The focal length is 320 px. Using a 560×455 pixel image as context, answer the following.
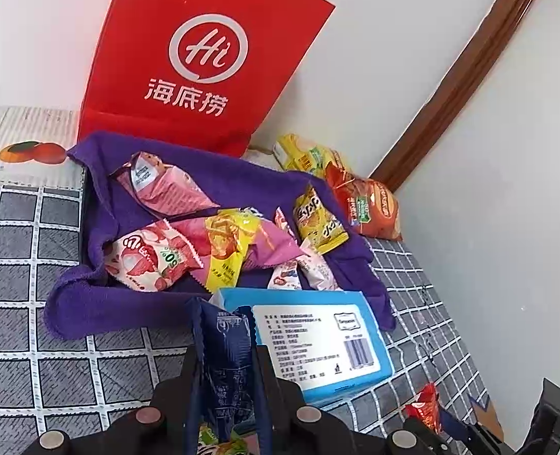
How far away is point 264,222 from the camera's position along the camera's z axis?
26.5 centimetres

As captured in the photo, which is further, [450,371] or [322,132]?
[322,132]

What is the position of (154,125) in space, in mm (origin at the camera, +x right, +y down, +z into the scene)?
(-142, -125, 337)

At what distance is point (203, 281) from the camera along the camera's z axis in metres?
0.235

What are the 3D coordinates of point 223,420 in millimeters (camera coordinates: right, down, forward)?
(-19, 70, 98)

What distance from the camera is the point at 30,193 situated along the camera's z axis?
22.1 cm

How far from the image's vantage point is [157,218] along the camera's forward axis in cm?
28.3

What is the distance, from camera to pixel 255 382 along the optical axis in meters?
0.095

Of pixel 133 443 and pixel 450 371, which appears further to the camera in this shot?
pixel 450 371

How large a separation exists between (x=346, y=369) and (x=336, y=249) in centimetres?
21.3

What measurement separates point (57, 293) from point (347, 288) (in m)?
0.321

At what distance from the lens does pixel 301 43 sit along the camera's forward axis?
32.9cm

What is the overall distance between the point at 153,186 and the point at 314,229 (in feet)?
0.655

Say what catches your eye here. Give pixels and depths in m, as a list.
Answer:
- purple cloth (129, 298): 0.183 m
- dark blue packet (224, 354): 0.100 m
- red bag (201, 52): 0.292 m

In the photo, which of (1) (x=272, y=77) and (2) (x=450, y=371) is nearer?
(1) (x=272, y=77)

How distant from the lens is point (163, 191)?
0.269 m

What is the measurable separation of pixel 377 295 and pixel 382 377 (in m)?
0.138

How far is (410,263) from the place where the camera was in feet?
1.894
